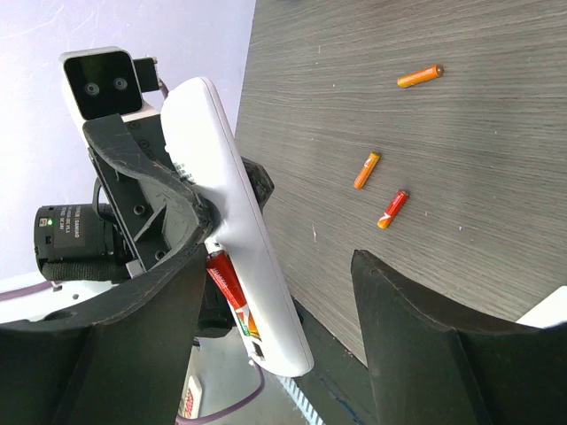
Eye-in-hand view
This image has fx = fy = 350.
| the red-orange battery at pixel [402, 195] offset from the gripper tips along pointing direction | 0.136 metres |
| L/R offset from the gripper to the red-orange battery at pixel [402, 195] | right 0.111 metres |
